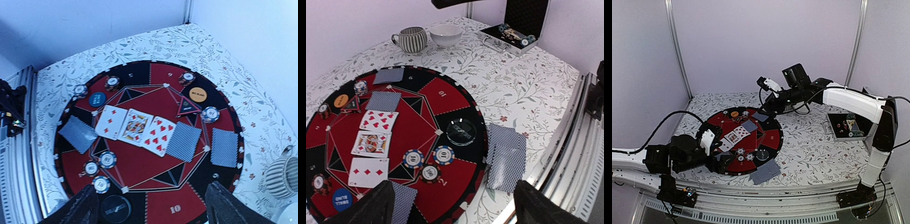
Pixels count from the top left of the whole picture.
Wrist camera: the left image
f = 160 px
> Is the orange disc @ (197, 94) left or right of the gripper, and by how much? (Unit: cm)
right: 13.0 centimeters
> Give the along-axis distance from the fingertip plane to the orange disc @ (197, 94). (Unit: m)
approx. 0.332 meters
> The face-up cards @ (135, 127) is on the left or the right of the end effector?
left
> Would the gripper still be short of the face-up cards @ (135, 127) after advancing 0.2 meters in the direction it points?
yes
